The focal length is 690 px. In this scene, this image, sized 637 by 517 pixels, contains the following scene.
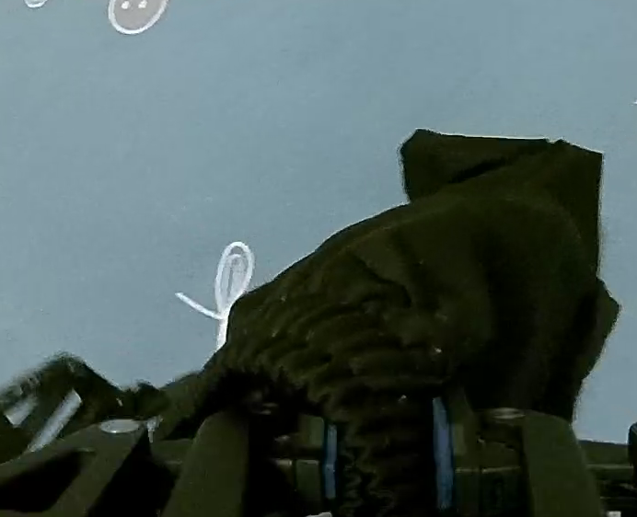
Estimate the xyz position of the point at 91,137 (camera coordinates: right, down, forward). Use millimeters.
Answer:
(-203, -104, 583)

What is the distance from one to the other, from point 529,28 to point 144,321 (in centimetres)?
38.8

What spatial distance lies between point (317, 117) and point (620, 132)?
0.238m

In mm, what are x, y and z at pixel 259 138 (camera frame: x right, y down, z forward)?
(-48, -95, 545)

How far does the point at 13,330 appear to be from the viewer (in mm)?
563

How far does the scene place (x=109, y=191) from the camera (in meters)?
0.568

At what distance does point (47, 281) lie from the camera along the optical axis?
565mm

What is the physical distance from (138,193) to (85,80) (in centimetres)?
13.3

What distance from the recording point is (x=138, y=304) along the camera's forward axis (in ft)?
1.775

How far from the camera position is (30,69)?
617mm

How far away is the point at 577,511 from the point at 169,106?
1.804 ft

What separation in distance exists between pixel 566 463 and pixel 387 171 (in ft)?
1.467

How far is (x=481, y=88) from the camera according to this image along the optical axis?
1.683 ft

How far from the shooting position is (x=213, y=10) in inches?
22.94

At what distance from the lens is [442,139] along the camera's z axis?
0.506 meters

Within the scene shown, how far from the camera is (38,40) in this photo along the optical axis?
62.3cm

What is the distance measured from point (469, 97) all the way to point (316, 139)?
0.123m

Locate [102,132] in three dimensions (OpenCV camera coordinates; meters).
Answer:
(-0.192, -0.108, 0.581)
